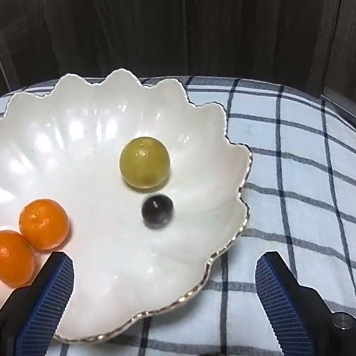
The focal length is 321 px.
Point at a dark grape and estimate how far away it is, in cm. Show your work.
Location: (157, 211)
Opposite edges: (157, 194), (157, 229)
Span in the image = 229 - 194 = 35 px
True span ~ 3.0 cm
Distance from the camera = focal length * true span / span in the image = 321 * 3.0 / 35 = 27.5 cm
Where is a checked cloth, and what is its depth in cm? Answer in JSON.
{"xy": [311, 185], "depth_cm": 29.7}
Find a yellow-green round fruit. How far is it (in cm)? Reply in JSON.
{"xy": [145, 162], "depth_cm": 28.0}
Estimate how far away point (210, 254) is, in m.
0.207
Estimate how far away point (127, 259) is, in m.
0.256
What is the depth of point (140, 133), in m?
0.338
